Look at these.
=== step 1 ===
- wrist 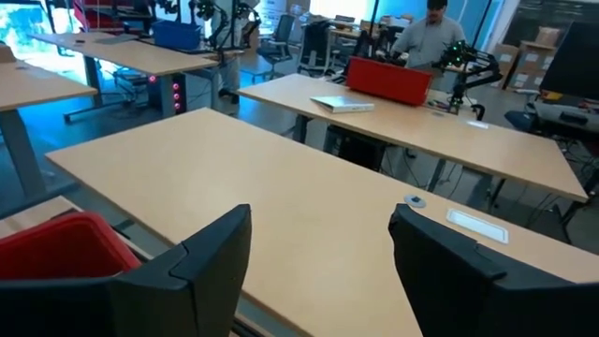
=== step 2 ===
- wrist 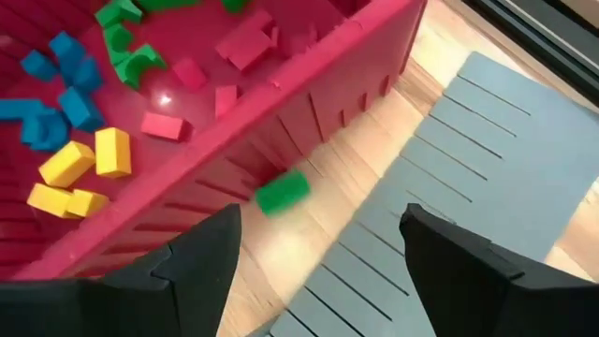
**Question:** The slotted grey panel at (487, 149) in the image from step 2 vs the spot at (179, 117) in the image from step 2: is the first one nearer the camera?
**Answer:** Yes.

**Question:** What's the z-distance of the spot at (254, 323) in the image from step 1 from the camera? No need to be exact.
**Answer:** 646 mm.

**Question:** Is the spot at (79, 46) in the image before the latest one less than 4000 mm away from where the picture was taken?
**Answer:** Yes.

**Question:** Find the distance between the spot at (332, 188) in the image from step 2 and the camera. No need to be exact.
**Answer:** 373 mm.

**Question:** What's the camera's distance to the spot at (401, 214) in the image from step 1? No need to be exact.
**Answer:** 95 mm.

